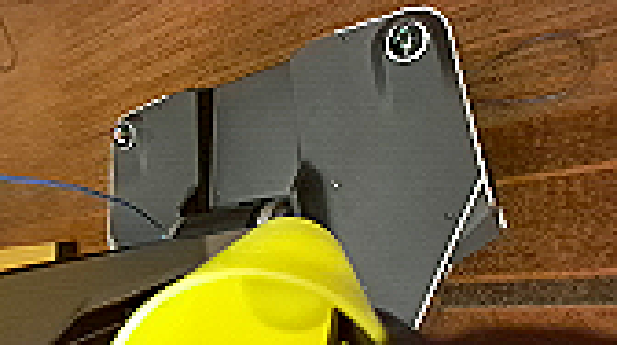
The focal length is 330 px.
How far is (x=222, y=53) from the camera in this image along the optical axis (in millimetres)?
883

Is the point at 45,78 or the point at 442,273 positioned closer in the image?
the point at 442,273

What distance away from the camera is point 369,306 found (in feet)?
0.319

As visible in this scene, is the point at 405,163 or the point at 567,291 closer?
the point at 405,163

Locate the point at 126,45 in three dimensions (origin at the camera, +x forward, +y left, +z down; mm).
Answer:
(1045, 571, -401)

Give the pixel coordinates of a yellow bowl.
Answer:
[269,284]

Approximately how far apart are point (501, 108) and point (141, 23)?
1016mm

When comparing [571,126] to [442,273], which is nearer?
[442,273]

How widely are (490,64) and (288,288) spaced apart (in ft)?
2.135

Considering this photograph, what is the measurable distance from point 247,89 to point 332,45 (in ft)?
0.617

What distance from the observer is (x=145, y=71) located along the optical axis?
100.7cm

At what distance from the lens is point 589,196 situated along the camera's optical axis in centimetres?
57.2

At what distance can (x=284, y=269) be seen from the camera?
102mm

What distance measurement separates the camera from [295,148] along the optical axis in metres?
0.519

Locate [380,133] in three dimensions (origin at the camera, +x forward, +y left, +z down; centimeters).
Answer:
(43.0, -9.4, -5.0)

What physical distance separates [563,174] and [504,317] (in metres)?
0.281

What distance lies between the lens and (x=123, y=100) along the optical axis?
1044 mm

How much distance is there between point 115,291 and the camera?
22.3 centimetres
